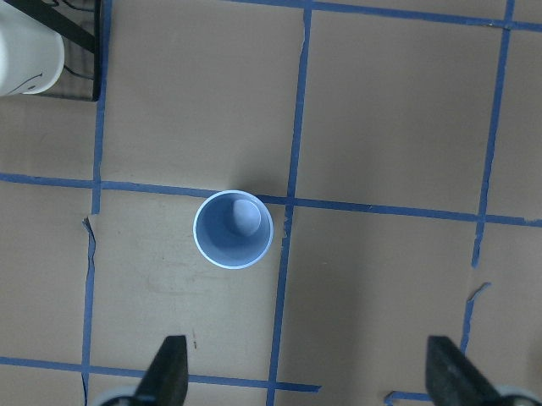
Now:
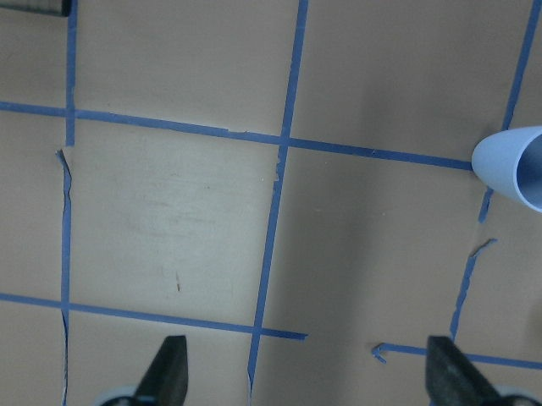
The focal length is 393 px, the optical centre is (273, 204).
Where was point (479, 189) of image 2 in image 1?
[469, 237]
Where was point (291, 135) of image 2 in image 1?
[296, 196]
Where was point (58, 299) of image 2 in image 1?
[79, 362]
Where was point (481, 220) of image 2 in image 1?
[474, 265]
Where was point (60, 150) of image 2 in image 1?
[86, 219]
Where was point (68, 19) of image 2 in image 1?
[97, 104]
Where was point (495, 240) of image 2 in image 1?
[489, 284]
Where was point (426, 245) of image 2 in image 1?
[426, 291]
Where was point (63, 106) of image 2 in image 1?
[91, 179]
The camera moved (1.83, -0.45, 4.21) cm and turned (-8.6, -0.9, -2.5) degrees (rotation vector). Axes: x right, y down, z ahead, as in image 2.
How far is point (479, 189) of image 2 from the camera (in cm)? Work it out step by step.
In image 1: (469, 237)
Lens distortion: small
With the camera's turn undone = (469, 237) rotated by (8.6, 0.9, 2.5) degrees = (476, 187)
Shift in x = 476 - 479 = -3 px, too small to triangulate
Depth by eye ≈ 44.7 cm
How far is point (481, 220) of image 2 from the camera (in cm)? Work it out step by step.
In image 1: (474, 265)
Lens distortion: small
With the camera's turn undone = (474, 265) rotated by (8.6, 0.9, 2.5) degrees = (478, 215)
Shift in y = 215 - 220 = -5 px, too small to triangulate
Depth by eye ≈ 45.5 cm
